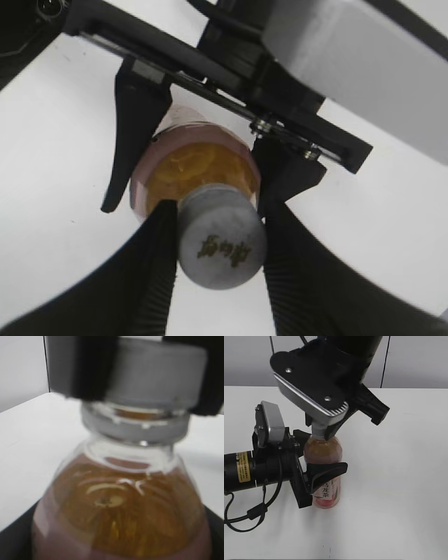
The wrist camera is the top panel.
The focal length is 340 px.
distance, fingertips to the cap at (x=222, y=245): 0.013 m.
